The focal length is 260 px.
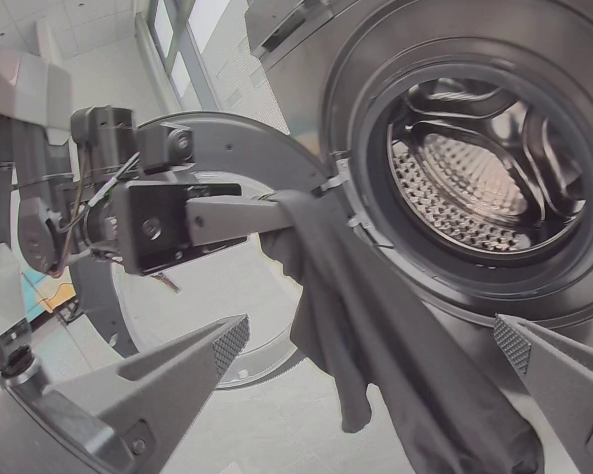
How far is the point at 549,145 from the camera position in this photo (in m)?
0.321

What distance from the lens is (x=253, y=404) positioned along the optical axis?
2.431 feet

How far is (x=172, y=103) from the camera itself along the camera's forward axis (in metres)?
3.149

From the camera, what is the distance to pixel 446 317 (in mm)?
406

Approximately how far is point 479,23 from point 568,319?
1.201ft

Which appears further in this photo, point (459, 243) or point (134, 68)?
point (134, 68)

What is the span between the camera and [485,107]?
1.238ft

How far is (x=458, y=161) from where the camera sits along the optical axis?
1.676 feet

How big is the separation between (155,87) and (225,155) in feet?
12.773

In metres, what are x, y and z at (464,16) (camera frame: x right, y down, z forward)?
(0.135, -0.188, 0.143)

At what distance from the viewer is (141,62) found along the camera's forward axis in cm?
314.1

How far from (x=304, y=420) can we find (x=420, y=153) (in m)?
0.724

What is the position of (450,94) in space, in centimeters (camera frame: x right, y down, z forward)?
(31.6, -29.8, 43.6)

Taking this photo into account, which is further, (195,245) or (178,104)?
(178,104)

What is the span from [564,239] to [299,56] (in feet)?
1.464

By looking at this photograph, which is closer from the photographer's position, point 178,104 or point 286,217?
point 286,217

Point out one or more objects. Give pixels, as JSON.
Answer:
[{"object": "garment", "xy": [385, 344]}]

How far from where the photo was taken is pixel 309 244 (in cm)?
13.9
